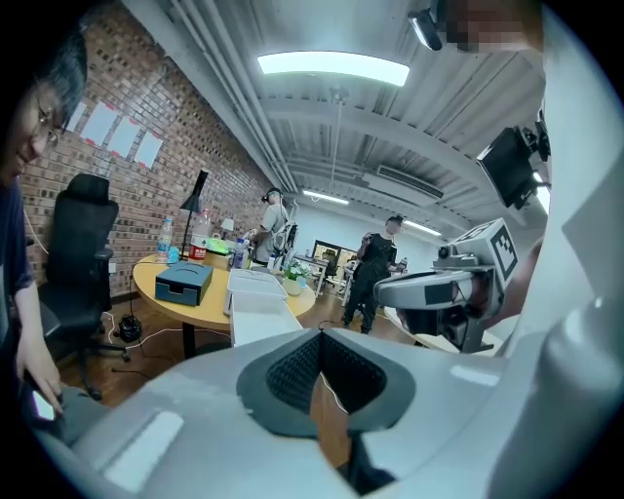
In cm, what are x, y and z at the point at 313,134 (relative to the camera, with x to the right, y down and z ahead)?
(-2.1, -213.4, 223.9)

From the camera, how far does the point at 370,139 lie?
1.965 meters

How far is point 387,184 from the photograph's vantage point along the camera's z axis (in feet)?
8.220

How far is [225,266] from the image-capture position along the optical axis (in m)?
0.796

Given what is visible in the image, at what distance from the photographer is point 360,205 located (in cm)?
411.2

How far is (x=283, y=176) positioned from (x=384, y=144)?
7.898 feet

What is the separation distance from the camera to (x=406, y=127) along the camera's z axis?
51.87 inches

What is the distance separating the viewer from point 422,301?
12.1 centimetres

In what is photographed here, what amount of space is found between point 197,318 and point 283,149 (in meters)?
3.370

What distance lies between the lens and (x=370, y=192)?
311.7cm

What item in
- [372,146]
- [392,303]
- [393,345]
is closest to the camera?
[393,345]

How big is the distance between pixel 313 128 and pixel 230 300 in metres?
2.848

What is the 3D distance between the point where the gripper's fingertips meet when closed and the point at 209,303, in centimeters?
48.3

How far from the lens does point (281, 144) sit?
101.49 inches

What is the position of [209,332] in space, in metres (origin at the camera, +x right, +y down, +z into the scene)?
(-0.969, 0.745, 1.085)

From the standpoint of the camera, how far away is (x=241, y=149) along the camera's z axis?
2.099 metres

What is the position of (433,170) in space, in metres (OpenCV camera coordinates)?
(2.095, -1.452, 1.983)

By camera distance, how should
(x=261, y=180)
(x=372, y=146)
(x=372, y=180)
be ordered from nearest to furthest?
(x=372, y=146) < (x=372, y=180) < (x=261, y=180)

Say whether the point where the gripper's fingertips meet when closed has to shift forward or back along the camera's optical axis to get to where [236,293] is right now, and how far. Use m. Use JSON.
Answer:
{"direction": "forward", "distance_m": 0.280}

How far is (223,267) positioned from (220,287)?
0.871 ft

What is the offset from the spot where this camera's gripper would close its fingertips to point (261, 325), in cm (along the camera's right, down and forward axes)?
(-15.9, 15.6, 27.4)

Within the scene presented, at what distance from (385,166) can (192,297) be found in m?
3.033

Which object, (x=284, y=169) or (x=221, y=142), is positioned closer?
(x=221, y=142)

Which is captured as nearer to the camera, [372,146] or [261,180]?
[372,146]

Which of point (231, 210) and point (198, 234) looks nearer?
point (198, 234)

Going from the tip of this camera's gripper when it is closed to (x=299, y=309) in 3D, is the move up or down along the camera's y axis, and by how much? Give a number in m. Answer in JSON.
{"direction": "down", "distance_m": 0.193}

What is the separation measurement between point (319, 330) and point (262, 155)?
341.1 cm
